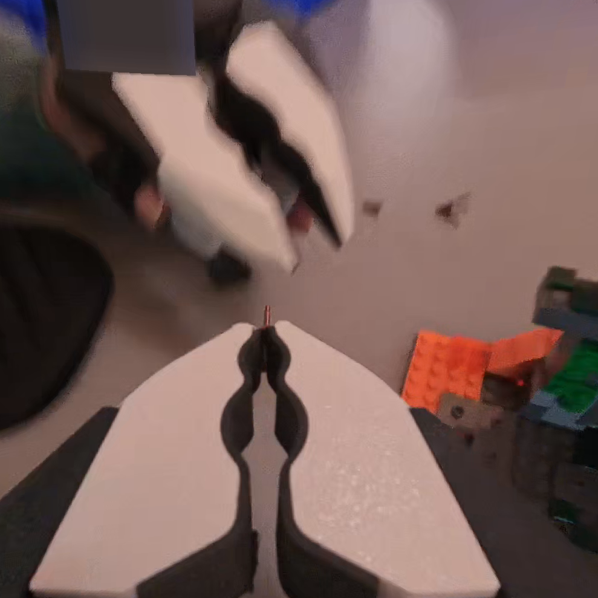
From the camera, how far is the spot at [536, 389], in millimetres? approx. 199 millimetres
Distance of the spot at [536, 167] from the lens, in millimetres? approx. 325 millimetres
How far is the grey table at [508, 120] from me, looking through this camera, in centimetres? approx. 35.8 centimetres
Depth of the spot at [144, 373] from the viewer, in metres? approx. 0.230 metres
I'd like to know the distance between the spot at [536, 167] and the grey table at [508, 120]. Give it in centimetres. approx. 5.1 centimetres
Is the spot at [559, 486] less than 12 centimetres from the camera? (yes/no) no
